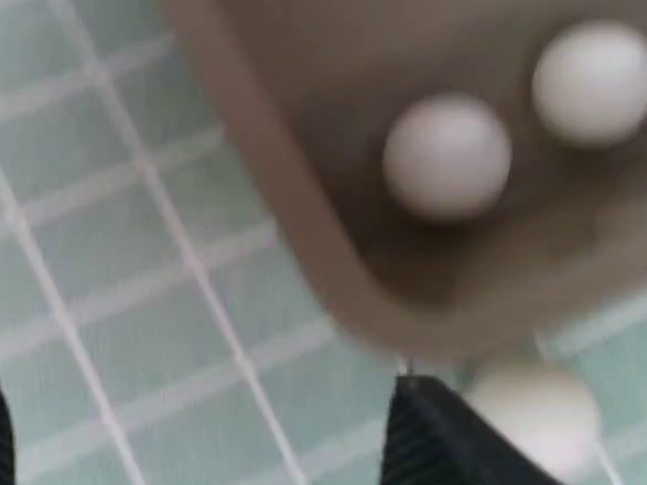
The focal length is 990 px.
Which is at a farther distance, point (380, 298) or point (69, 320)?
point (69, 320)

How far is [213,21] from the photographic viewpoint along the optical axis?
9.69 inches

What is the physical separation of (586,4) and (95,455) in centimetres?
23.5

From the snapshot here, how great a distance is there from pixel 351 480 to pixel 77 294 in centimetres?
10.6

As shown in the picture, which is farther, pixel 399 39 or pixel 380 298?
pixel 399 39

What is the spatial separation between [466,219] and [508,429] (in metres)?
0.073

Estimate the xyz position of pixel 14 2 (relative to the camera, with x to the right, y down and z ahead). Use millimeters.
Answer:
(-105, -82, 328)

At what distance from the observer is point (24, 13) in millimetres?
329

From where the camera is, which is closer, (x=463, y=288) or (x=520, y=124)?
(x=463, y=288)

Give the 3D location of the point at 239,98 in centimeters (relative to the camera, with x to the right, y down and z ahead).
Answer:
(-2.1, -3.6, 24.5)

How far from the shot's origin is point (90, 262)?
0.319 m

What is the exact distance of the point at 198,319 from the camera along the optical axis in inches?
12.78

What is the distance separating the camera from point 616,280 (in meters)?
0.261

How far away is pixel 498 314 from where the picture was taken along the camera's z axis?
25.2cm

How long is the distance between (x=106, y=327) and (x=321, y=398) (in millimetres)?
74

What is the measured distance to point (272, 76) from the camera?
342 mm

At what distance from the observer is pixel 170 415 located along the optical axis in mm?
318
